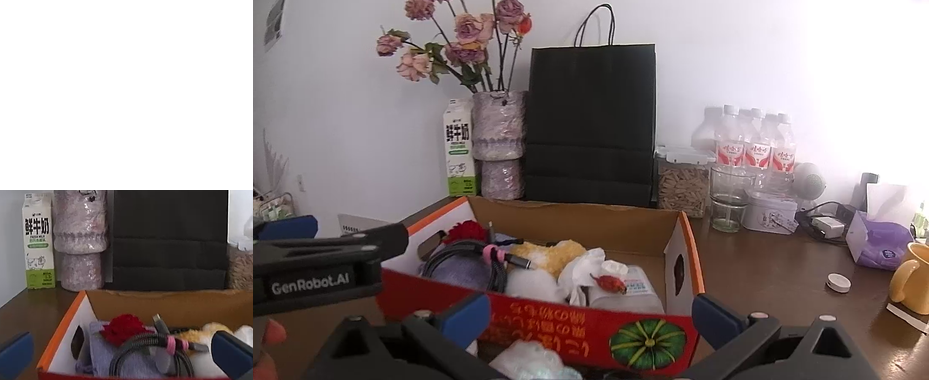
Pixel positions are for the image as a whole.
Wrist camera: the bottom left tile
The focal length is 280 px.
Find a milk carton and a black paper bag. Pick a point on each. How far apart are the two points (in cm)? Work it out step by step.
Milk carton: pixel (38, 242), depth ~ 65.8 cm
Black paper bag: pixel (169, 220), depth ~ 60.4 cm
Difference in the image plane ~ 31.1 cm
Depth difference = 65.8 - 60.4 = 5.4 cm
Distance = sqrt(difference in the image plane**2 + depth difference**2) = sqrt(31.1**2 + 5.4**2) = 31.6 cm
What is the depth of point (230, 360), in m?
0.114
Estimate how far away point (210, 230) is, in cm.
59.0
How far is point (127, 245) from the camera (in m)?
0.623
